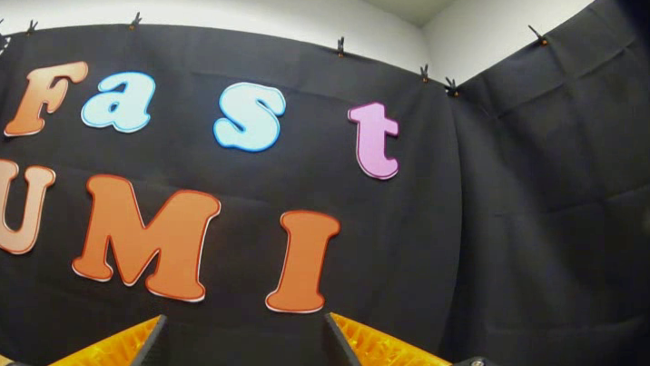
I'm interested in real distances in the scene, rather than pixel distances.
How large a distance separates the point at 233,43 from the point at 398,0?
183.9 centimetres

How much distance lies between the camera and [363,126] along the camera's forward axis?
0.97 m

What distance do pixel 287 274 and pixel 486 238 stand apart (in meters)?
0.59

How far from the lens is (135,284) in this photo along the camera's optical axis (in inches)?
23.43

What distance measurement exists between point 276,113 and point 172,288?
25.52 inches

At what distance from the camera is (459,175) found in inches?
36.87

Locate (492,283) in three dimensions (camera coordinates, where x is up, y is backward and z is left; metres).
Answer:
(-0.304, -0.703, -0.496)

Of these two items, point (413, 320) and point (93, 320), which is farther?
point (413, 320)

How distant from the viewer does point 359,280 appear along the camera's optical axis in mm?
794

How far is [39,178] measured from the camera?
566mm

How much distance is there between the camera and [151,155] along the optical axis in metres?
0.72

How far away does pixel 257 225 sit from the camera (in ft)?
2.46

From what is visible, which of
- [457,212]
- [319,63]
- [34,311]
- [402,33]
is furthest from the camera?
[402,33]

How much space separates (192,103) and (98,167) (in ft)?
1.18

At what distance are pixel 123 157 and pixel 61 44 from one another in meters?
0.83

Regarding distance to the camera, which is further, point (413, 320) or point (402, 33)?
point (402, 33)

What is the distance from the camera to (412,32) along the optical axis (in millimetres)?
2147

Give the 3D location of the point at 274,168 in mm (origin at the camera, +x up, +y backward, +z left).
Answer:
(47, -817, 138)

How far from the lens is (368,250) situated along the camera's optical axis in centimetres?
83.2

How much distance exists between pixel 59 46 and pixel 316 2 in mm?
1735

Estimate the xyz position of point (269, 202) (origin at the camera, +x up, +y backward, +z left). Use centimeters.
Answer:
(-6.1, -78.0, 14.7)

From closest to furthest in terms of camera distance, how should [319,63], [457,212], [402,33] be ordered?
[457,212] < [319,63] < [402,33]
